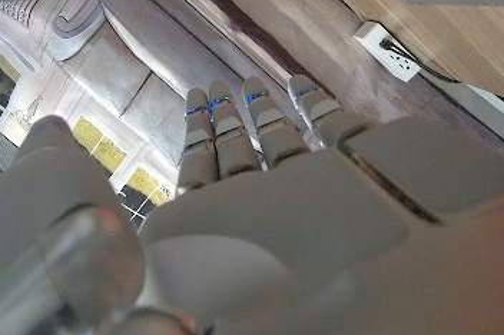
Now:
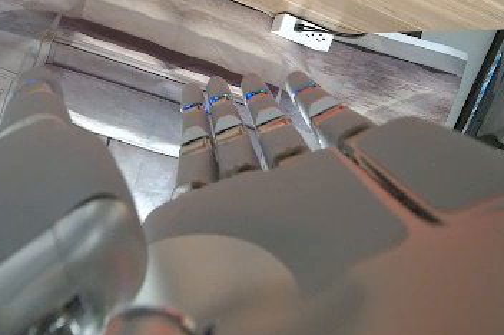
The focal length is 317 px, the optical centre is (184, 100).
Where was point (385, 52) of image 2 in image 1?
[472, 111]
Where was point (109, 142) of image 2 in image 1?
[149, 77]
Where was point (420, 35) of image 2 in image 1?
out of view
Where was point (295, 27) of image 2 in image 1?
[382, 42]
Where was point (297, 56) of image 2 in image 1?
[370, 73]
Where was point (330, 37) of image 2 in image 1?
[415, 69]
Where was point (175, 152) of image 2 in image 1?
hidden
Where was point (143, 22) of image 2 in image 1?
out of view
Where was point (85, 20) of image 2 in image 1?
out of view
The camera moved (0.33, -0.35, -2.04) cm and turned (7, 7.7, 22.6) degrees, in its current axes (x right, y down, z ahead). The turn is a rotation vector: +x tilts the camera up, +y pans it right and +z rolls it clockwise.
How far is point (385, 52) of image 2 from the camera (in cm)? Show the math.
Match in image 1: (472, 111)
Lens distortion: small
Corrected for the turn = (472, 111) rotated by (-7, -7.7, -22.6) degrees = (393, 54)
Disparity in x = 393 − 385 = 8 px, too small to triangulate
Depth by eye ≈ 82.4 cm
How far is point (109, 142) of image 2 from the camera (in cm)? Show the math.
Match in image 1: (149, 77)
Lens distortion: small
Corrected for the turn = (149, 77) rotated by (-7, -7.7, -22.6) degrees = (107, 139)
Disparity in y = 139 − 142 = -3 px, too small to triangulate
Depth by eye ≈ 77.3 cm
